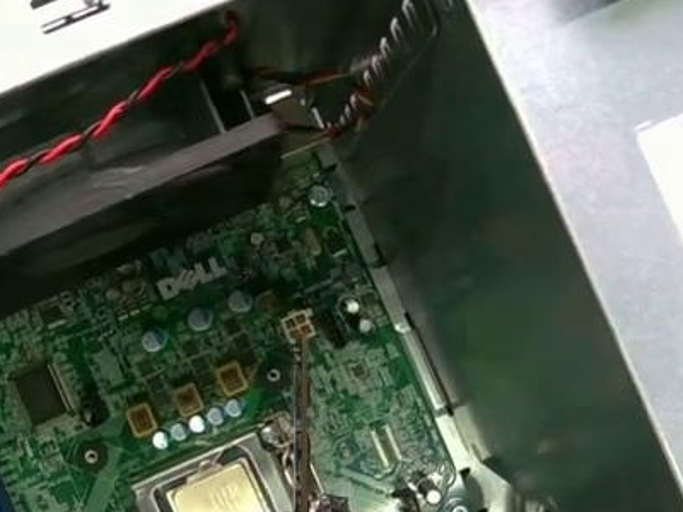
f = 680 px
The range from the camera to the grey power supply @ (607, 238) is 125 millimetres.
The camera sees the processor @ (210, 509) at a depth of 242 millimetres.
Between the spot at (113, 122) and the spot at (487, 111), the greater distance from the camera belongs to the spot at (487, 111).
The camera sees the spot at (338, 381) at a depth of 258 millimetres.
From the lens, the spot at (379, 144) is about 207 millimetres away.
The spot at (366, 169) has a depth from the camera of 236 millimetres.
